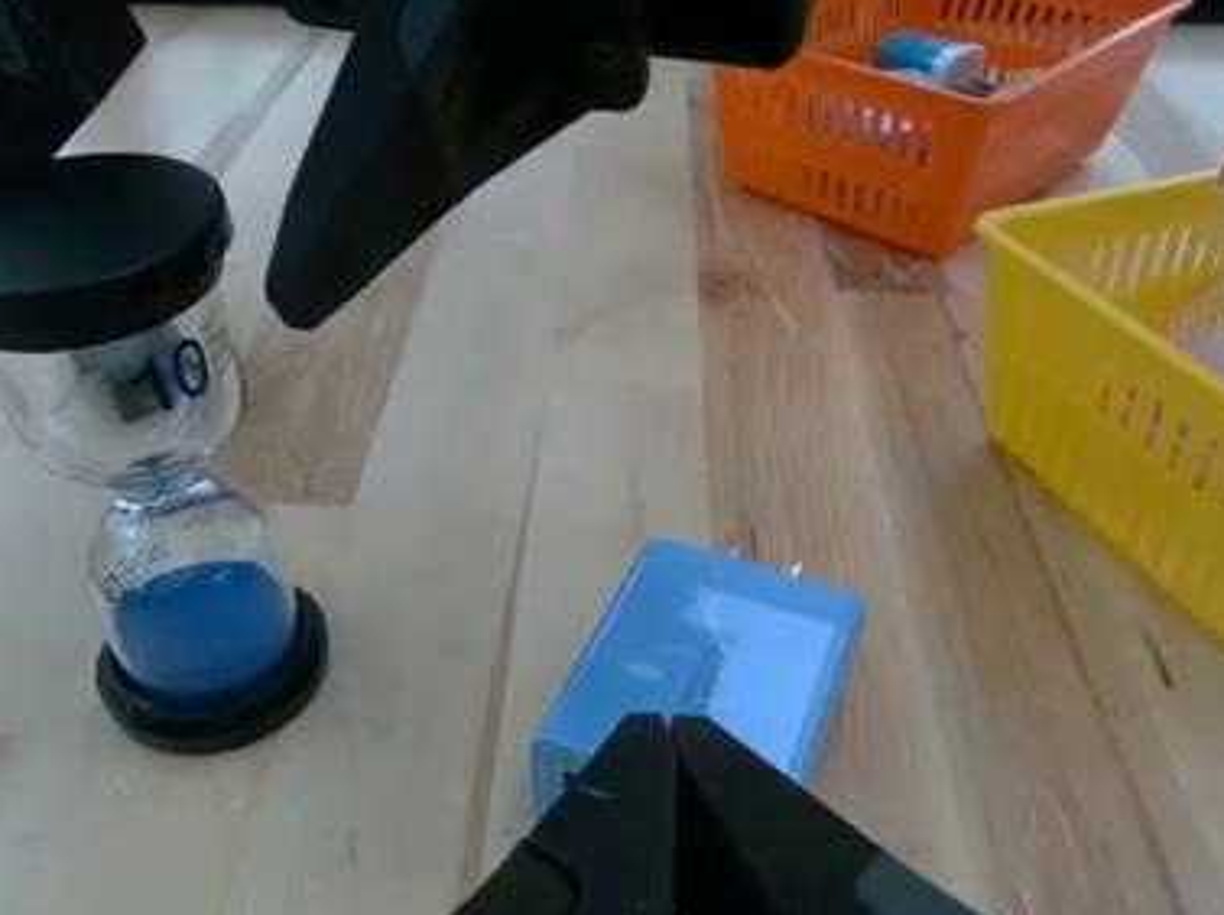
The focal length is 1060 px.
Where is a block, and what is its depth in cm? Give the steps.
Position in the image: (702, 670)
Edge pixels: (576, 666), (822, 739)
Span in pixels = √((822 - 576)² + (739 - 666)²) = 257 px
Actual span ≈ 4.4 cm
Distance from the camera = focal length × actual span / span in pixels = 1060 × 4.4 / 257 = 18.1 cm
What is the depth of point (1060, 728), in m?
0.209
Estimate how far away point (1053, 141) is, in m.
0.362
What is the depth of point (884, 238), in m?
0.357
